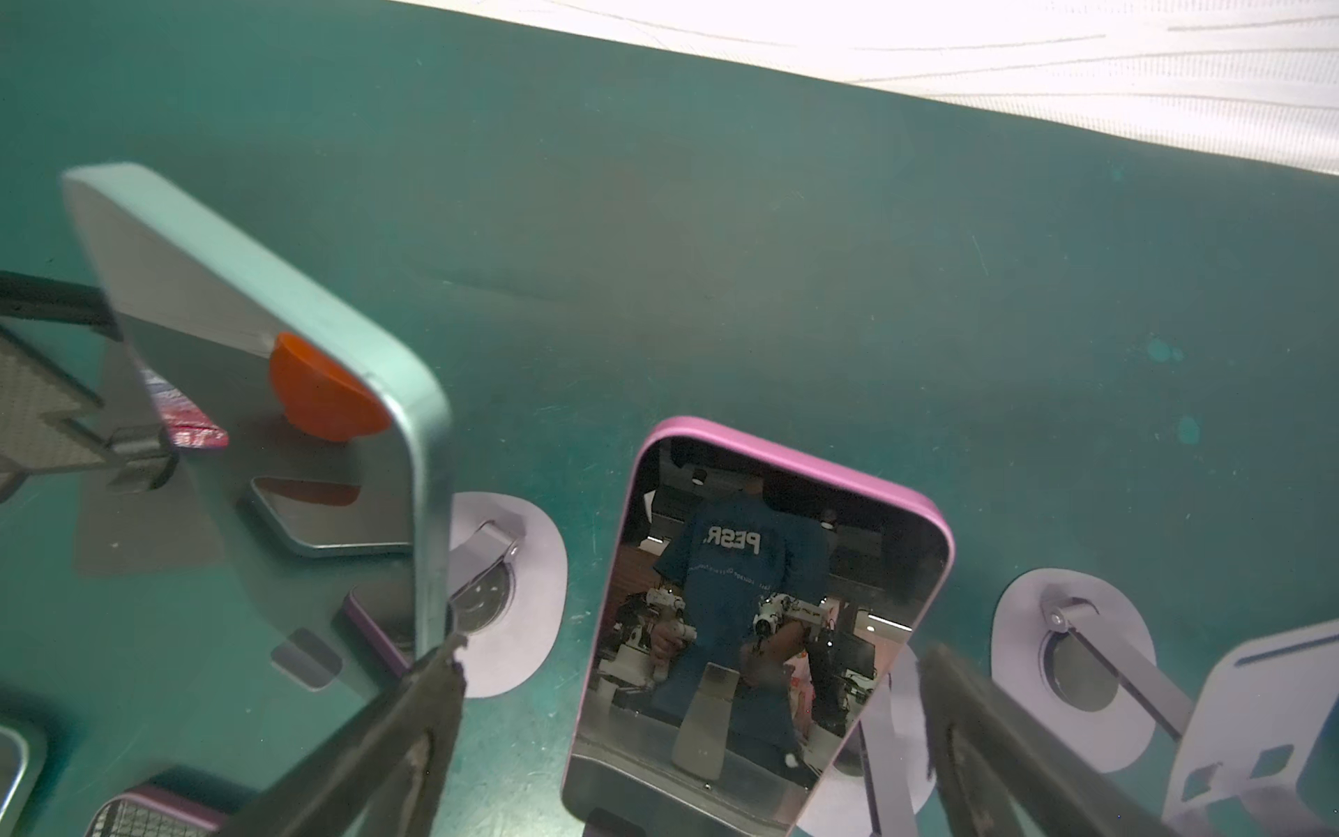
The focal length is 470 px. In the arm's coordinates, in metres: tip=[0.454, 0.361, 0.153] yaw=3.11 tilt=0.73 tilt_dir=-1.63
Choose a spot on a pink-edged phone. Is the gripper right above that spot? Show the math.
Pink-edged phone: pixel (761, 616)
Spot straight below the gripper: (685, 649)
Gap right in the picture ~ 0.018 m
Gap up in the picture ~ 0.009 m
Picture right, in the arm's axes = (cos(yaw), sin(yaw)) = (cos(3.11), sin(3.11)) = (-1.000, 0.032)
Picture up, in the arm's axes = (-sin(yaw), cos(yaw)) = (-0.032, -1.000)
Move = gap right * picture right + gap up * picture up = 0.018 * (-1.000, 0.032) + 0.009 * (-0.032, -1.000) = (-0.018, -0.008) m
New position = tip + move = (0.454, 0.361) + (-0.018, -0.008) = (0.436, 0.353) m
Length of the move = sqrt((-0.018)**2 + (-0.008)**2) = 0.01970 m
Lined up (within 0.02 m)? 0.01970 < 0.02, so yes
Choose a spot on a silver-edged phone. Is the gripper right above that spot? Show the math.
Silver-edged phone: pixel (290, 405)
Spot straight below the gripper: (685, 649)
Gap right in the picture ~ -0.064 m
Gap up in the picture ~ 0.044 m
Picture right, in the arm's axes = (cos(yaw), sin(yaw)) = (cos(3.11), sin(3.11)) = (-1.000, 0.032)
Picture up, in the arm's axes = (-sin(yaw), cos(yaw)) = (-0.032, -1.000)
Move = gap right * picture right + gap up * picture up = -0.064 * (-1.000, 0.032) + 0.044 * (-0.032, -1.000) = (0.063, -0.046) m
New position = tip + move = (0.454, 0.361) + (0.063, -0.046) = (0.517, 0.315) m
Length of the move = sqrt(0.063**2 + (-0.046)**2) = 0.078 m
Lined up (within 0.02 m)? 0.078 >= 0.02, so no
